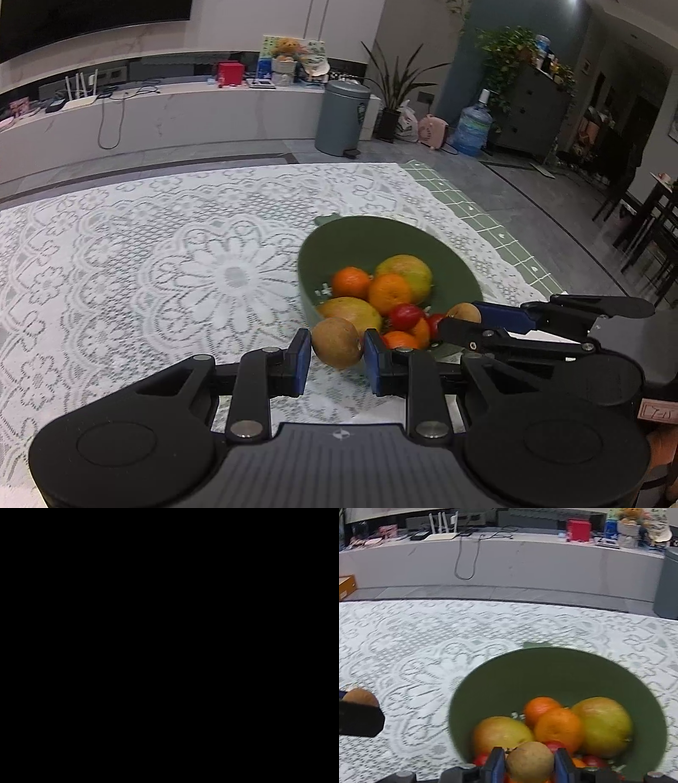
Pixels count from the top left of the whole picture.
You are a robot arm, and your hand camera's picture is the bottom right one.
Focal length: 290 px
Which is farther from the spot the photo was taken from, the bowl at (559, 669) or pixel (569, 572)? Pixel (569, 572) is further.
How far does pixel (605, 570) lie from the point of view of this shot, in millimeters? Roughly 1687 millimeters from the viewpoint.
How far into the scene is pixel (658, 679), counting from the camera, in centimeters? Maybe 41.2 centimeters.
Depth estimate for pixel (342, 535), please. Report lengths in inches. About 78.4 inches.
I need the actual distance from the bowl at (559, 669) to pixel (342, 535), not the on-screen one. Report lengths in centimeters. My estimate is 237.9 centimeters.
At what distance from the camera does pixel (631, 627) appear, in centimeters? 55.3 centimeters.
